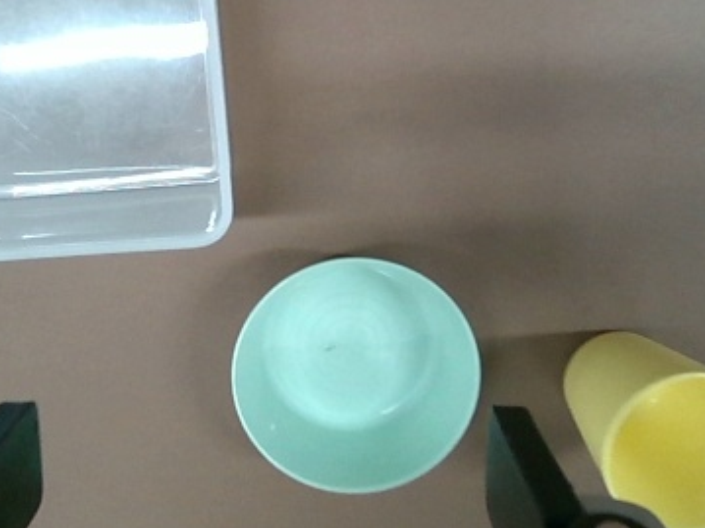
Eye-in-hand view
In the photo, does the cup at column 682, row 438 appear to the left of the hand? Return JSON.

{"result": false}

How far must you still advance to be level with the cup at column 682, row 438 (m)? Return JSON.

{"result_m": 0.212}

